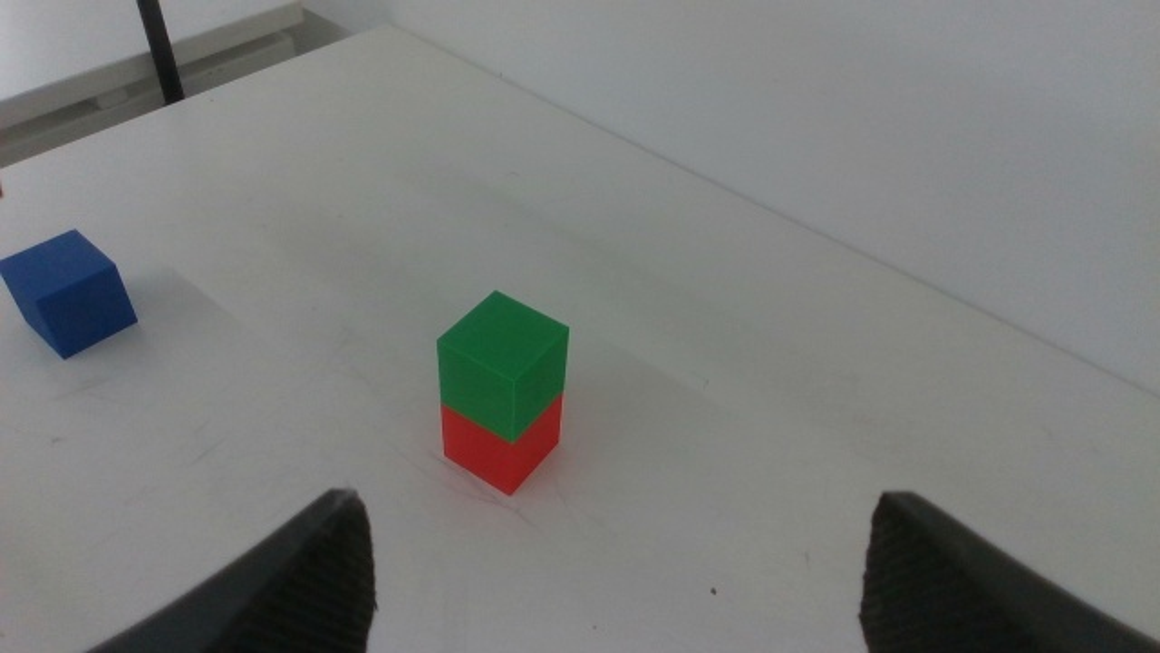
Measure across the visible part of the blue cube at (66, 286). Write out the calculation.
Real size ~ 6.9 cm
Edges: (44, 243), (95, 342)
Size in pixels = sqrt((95 - 44)**2 + (342 - 243)**2) = 111 px
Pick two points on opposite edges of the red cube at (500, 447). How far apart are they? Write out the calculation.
Real size ~ 6.8 cm
Edges: (444, 452), (557, 443)
Size in pixels = sqrt((557 - 444)**2 + (452 - 443)**2) = 113 px
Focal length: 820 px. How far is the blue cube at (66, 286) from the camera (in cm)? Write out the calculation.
Depth = focal length * real size / size in pixels = 820 * 6.9 / 111 = 51.0 cm
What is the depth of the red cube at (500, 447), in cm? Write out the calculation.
Depth = focal length * real size / size in pixels = 820 * 6.8 / 113 = 49.3 cm
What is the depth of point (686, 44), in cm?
68.2
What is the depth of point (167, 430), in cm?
49.4
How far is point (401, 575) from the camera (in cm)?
43.8
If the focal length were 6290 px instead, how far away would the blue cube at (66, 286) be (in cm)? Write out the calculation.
Depth = focal length * real size / size in pixels = 6290 * 6.9 / 111 = 391.0 cm
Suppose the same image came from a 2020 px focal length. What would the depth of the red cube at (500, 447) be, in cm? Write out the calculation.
Depth = focal length * real size / size in pixels = 2020 * 6.8 / 113 = 121.6 cm
